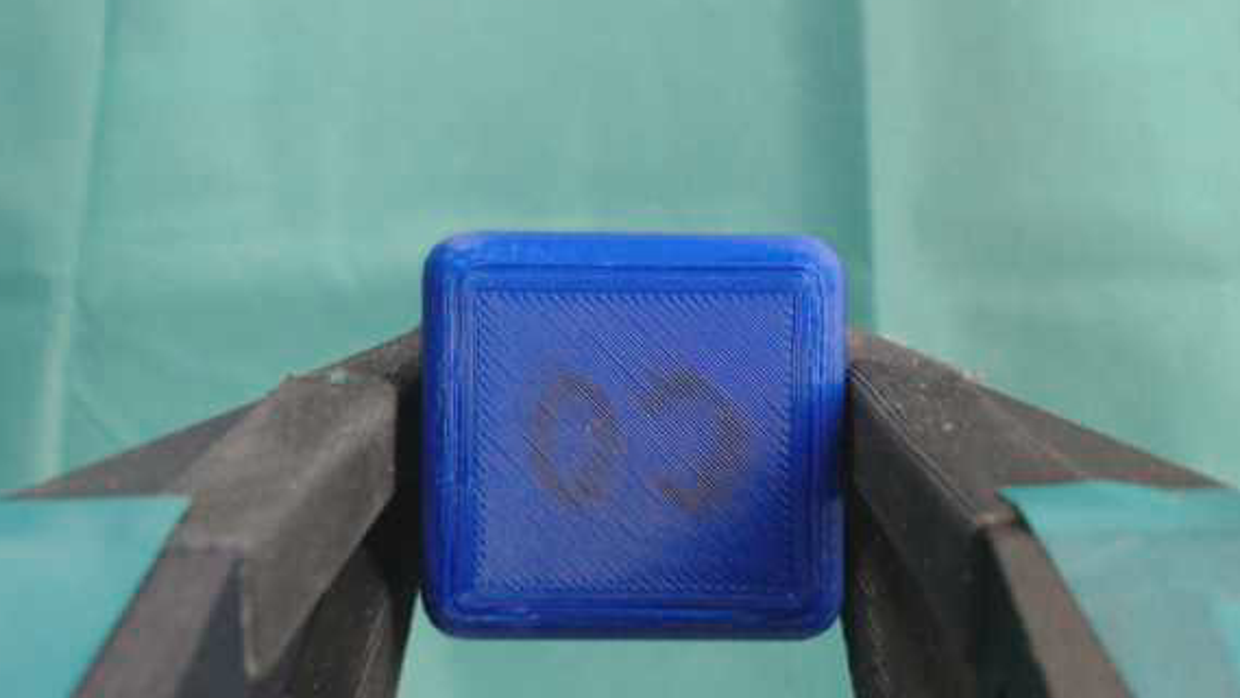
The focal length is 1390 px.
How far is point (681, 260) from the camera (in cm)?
13.9
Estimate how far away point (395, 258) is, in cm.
43.3
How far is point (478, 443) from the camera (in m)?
0.138
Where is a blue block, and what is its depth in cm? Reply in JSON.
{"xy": [635, 391], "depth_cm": 13.9}
